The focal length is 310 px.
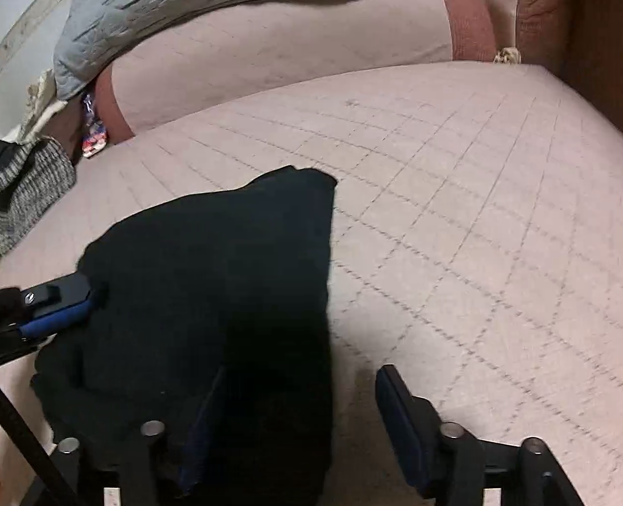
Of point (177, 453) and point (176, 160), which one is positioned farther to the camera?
point (176, 160)

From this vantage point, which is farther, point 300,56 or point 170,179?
point 300,56

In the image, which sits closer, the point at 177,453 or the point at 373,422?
the point at 177,453

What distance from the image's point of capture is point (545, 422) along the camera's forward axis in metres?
0.090

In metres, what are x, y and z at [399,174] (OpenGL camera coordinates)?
(0.067, 0.060, -0.219)

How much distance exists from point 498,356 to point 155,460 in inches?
5.75

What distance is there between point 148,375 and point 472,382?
15.5 cm

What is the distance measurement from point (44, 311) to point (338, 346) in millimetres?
168

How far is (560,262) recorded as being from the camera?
14.1 cm

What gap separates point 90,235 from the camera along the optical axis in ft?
0.950

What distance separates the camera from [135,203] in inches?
11.77

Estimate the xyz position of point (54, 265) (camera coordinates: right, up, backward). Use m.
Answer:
(-0.323, -0.004, -0.280)

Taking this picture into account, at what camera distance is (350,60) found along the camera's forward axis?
0.426 meters

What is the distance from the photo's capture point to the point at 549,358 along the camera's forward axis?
110mm

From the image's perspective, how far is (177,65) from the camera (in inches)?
17.08

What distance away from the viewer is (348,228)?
0.646 feet

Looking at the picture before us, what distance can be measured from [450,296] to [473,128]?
18.9 centimetres

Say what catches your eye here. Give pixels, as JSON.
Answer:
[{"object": "grey knitted garment", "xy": [11, 186]}, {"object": "pants", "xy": [218, 295]}]
